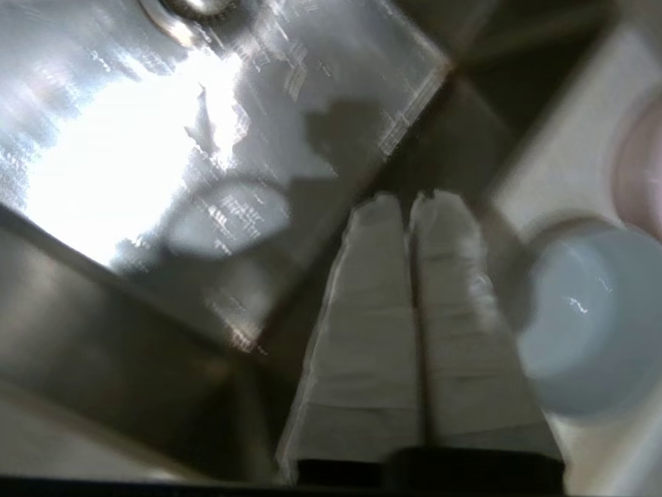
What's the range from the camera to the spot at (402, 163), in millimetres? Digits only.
493
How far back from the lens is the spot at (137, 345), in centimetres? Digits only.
42.0
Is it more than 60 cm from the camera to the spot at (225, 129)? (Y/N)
N
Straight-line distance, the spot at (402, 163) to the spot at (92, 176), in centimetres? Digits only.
29.3
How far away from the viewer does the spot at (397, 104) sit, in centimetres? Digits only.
50.1
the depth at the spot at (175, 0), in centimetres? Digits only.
44.8
